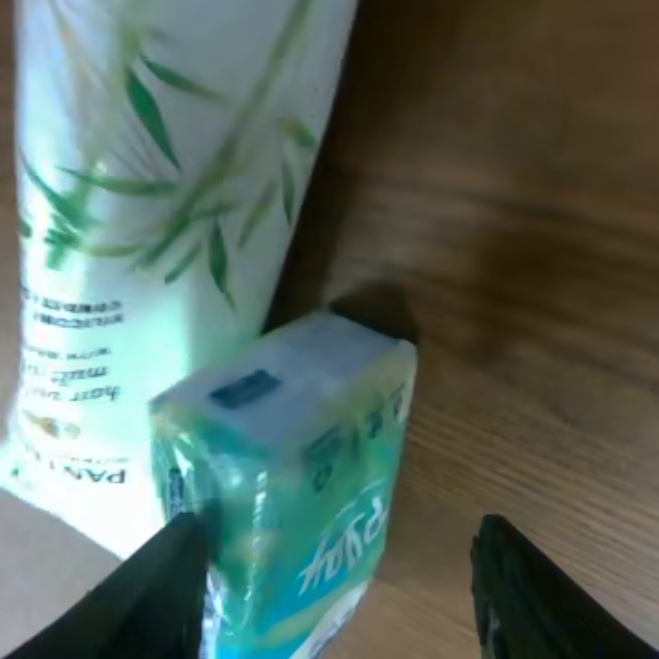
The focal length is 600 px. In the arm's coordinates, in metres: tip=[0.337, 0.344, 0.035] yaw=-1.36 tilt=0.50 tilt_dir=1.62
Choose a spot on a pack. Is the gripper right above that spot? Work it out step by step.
Pack: pixel (295, 484)
Going straight down, the gripper lands at: (359, 513)
Error right in the image ≈ -0.003 m
Error up in the image ≈ 0.013 m
Image right, in the arm's axes = (cos(yaw), sin(yaw)) = (cos(-1.36), sin(-1.36)) = (0.209, -0.978)
Image up, in the arm's axes = (-sin(yaw), cos(yaw)) = (0.978, 0.209)
Move = error right × image right + error up × image up = -0.003 × (0.209, -0.978) + 0.013 × (0.978, 0.209) = (0.012, 0.006) m
Target = tip + move = (0.337, 0.344) + (0.012, 0.006) = (0.349, 0.350) m
Length of the move = √(0.012² + 0.006²) = 0.013 m
Lined up (within 0.02 m)? 0.013 < 0.02, so yes
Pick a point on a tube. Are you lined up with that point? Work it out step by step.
Tube: pixel (149, 240)
Going straight down, the gripper lands at: (359, 513)
Error right in the image ≈ -0.035 m
Error up in the image ≈ 0.045 m
Image right, in the arm's axes = (cos(yaw), sin(yaw)) = (cos(-1.36), sin(-1.36)) = (0.209, -0.978)
Image up, in the arm's axes = (-sin(yaw), cos(yaw)) = (0.978, 0.209)
Move = error right × image right + error up × image up = -0.035 × (0.209, -0.978) + 0.045 × (0.978, 0.209) = (0.037, 0.044) m
Target = tip + move = (0.337, 0.344) + (0.037, 0.044) = (0.374, 0.388) m
Length of the move = √(0.037² + 0.044²) = 0.057 m
Lined up (within 0.02 m)? 0.057 ≥ 0.02, so no
